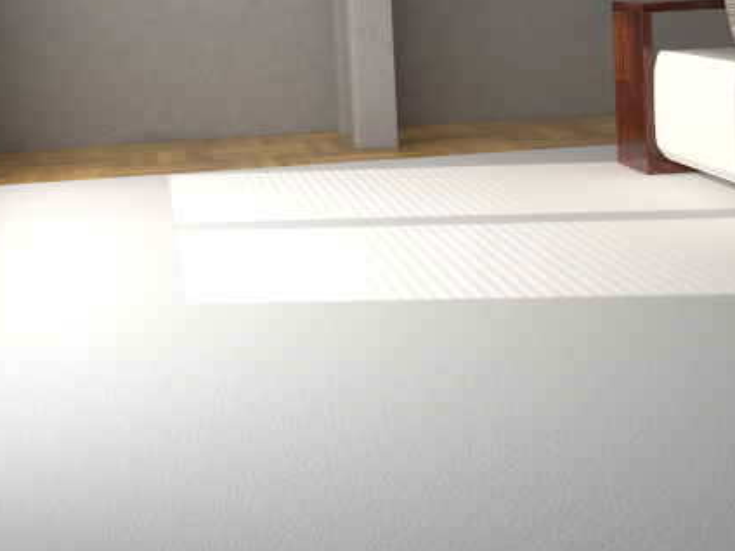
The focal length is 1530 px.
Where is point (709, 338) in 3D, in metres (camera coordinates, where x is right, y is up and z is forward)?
(0.83, -0.15, 3.81)

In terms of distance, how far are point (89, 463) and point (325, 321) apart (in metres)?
1.18

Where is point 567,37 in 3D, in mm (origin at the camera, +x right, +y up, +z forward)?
(1146, 1358, 8704)

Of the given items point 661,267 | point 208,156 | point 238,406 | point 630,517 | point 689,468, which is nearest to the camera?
point 630,517

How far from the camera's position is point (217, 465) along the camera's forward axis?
3037 millimetres

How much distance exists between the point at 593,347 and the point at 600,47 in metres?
5.25

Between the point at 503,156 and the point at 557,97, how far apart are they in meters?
1.71

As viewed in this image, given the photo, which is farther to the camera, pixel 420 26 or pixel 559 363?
pixel 420 26

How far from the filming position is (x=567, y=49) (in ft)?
28.6

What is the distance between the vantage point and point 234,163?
7.39m

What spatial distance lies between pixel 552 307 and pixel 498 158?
3012mm

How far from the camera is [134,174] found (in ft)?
23.6

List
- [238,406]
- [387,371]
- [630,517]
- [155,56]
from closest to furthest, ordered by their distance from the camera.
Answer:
[630,517], [238,406], [387,371], [155,56]

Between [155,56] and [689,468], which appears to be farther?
[155,56]

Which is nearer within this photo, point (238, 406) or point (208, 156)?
point (238, 406)

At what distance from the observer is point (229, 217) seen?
5.86 meters

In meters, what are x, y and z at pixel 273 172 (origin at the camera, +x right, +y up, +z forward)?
(-0.43, 0.47, 7.03)

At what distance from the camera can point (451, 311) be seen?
13.8 feet

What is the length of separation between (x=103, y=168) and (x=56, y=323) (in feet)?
10.7

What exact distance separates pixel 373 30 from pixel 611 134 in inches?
52.5

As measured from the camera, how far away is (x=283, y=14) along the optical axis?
27.7 feet

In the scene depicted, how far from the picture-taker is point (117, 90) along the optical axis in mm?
8388

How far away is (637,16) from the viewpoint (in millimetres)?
6351
